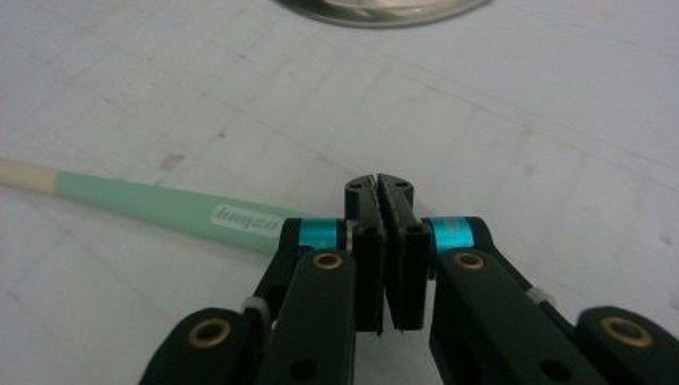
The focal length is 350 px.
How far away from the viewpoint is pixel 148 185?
0.412 feet

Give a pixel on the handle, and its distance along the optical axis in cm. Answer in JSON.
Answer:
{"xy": [160, 206], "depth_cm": 12.0}

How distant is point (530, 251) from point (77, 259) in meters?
0.146

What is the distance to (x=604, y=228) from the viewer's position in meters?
0.107

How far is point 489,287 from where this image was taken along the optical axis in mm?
61

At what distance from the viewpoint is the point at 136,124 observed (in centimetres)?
13.9

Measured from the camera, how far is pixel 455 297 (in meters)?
0.062

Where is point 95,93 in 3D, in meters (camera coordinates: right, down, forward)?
(-0.104, -0.042, 0.148)

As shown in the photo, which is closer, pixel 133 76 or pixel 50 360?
pixel 50 360

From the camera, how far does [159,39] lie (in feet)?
0.524

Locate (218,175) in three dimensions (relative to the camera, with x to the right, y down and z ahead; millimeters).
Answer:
(-43, -6, 125)

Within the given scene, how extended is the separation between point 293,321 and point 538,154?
10.6 centimetres

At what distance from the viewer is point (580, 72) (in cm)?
13.4

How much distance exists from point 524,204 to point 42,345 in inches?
6.12

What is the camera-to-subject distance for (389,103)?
0.439ft

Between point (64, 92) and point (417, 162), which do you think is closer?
point (417, 162)

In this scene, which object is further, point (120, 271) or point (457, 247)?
point (120, 271)

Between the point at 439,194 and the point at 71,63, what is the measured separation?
0.171 meters
